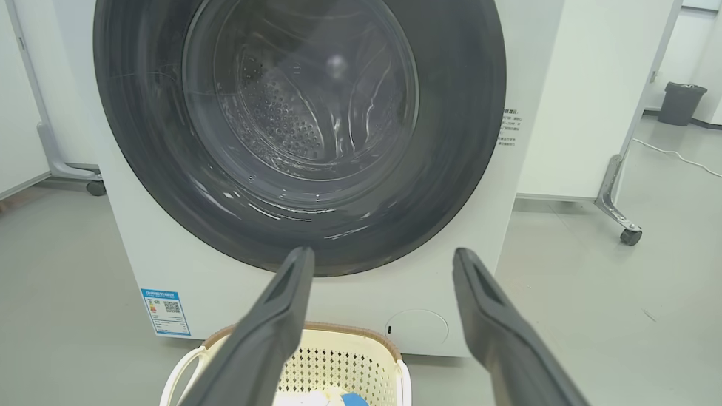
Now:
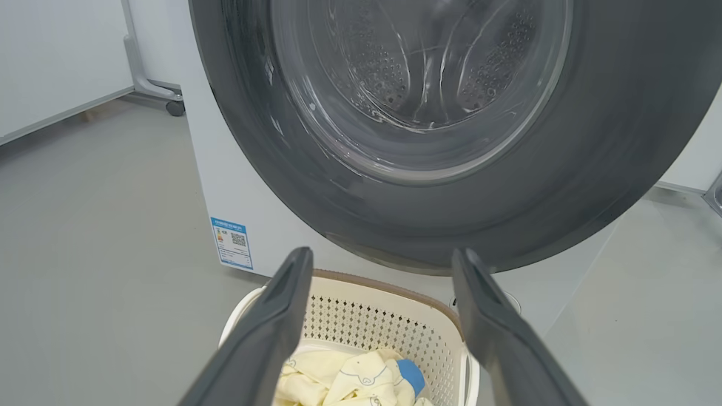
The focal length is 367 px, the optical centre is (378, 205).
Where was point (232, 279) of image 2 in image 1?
[169, 349]
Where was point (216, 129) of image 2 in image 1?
[140, 202]
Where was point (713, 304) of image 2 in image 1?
[618, 294]
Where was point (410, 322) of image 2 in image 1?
[349, 355]
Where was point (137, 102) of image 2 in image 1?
[55, 187]
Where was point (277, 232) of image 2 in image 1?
[211, 293]
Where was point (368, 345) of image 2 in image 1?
[307, 387]
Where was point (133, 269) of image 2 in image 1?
[62, 358]
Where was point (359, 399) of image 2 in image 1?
out of view
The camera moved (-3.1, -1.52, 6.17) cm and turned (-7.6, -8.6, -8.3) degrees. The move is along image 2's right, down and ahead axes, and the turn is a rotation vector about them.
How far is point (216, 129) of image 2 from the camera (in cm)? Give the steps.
Match in image 1: (140, 202)
Lens distortion: small
Corrected for the turn = (140, 202) rotated by (7.6, 8.6, 8.3) degrees = (215, 127)
Shift in y = 127 - 129 = -2 px, too small to triangulate
Depth by eye: about 48.9 cm
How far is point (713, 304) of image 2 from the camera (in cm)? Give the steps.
Match in image 1: (618, 294)
Lens distortion: too large to triangulate
Depth by eye: about 74.7 cm
